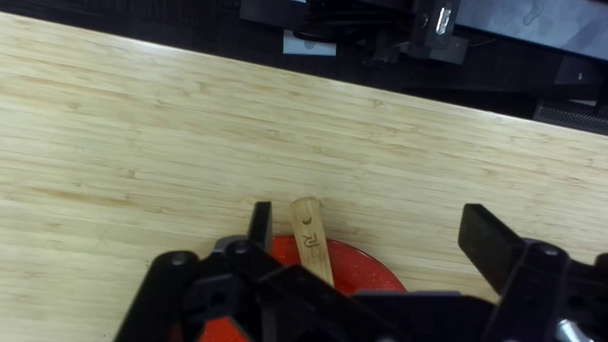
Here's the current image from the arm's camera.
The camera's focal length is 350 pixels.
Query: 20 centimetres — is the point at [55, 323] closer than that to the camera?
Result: no
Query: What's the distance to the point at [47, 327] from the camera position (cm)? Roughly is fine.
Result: The point at [47, 327] sits about 31 centimetres away.
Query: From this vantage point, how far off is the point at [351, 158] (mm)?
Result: 301 millimetres, roughly.
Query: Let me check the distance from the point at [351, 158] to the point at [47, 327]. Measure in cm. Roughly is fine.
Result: Roughly 31 centimetres.
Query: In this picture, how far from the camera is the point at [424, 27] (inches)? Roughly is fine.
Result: Somewhere near 9 inches.
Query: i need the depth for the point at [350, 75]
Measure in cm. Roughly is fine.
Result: Somewhere near 101 centimetres.
